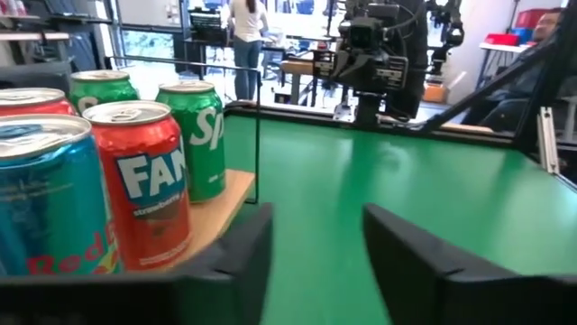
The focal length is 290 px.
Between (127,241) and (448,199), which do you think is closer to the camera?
(127,241)

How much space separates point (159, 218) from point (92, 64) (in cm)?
453.2

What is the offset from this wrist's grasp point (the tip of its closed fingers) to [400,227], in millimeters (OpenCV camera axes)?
(21, -1, -27)

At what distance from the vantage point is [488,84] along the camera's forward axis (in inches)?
28.56

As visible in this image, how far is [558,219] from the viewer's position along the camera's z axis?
0.437m

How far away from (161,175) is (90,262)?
75 mm

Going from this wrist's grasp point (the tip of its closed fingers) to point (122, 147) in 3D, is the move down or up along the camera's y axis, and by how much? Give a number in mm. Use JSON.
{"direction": "up", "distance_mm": 30}

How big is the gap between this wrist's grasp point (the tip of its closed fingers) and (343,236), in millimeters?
289

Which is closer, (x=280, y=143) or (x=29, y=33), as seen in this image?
(x=280, y=143)

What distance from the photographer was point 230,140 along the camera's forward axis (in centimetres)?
65.0

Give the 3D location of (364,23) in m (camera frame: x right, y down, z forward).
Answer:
(0.127, -0.245, 0.503)

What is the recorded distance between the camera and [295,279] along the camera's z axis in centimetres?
32.2

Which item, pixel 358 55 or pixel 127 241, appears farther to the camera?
pixel 358 55

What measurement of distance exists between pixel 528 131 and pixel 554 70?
0.143 m

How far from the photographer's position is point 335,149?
0.659 m

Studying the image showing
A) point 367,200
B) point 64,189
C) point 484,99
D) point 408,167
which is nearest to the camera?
point 64,189

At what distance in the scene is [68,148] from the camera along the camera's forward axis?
12.6cm

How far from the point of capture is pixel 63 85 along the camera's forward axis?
312.5cm

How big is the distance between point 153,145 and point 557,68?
0.849 metres

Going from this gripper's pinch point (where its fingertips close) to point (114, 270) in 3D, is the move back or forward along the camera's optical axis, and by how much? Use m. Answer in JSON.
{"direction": "forward", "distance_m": 0.049}

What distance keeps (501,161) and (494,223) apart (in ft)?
1.044

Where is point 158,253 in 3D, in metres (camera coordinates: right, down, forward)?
(-0.103, 0.068, 0.226)

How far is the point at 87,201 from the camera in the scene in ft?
0.445

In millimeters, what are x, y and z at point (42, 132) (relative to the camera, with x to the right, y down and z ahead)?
(-114, -15, 133)

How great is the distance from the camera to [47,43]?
3.308m

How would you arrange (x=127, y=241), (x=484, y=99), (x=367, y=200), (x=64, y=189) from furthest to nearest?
(x=484, y=99)
(x=367, y=200)
(x=127, y=241)
(x=64, y=189)

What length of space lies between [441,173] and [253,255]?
1.925 ft
